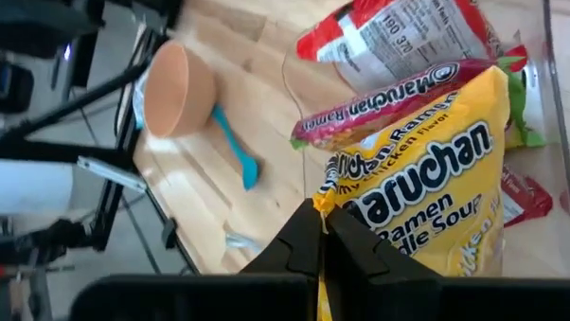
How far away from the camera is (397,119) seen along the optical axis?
0.178 meters

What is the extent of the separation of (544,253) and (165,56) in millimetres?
530

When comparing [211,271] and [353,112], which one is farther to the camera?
[211,271]

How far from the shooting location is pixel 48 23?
0.174m

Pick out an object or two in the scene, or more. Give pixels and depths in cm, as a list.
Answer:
- yellow Maruchan ramen packet (434, 193): 11.5 cm

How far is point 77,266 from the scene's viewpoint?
151.31 inches

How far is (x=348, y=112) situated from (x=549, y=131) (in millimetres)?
148

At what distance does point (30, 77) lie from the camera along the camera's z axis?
235 mm

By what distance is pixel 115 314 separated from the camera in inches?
1.38

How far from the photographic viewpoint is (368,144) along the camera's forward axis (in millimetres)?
126

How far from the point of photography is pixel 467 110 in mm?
124

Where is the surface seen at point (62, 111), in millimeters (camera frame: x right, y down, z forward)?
(-432, -96, 601)

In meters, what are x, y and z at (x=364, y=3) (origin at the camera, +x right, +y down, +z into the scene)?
(0.048, -0.095, 0.184)

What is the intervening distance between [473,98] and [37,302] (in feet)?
14.221

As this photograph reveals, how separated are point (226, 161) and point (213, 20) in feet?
0.829

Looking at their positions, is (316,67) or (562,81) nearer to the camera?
(562,81)

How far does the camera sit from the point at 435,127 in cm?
12.3

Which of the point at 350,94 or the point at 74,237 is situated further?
the point at 74,237
